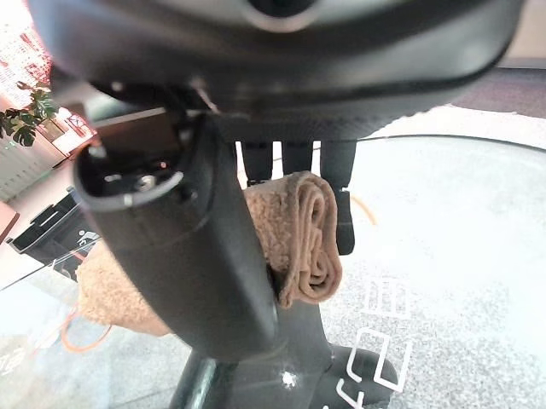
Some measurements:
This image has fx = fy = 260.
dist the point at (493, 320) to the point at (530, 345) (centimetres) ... 1.3
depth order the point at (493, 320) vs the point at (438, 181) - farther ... point at (438, 181)
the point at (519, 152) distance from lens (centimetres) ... 15.1
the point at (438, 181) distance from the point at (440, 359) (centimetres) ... 10.9
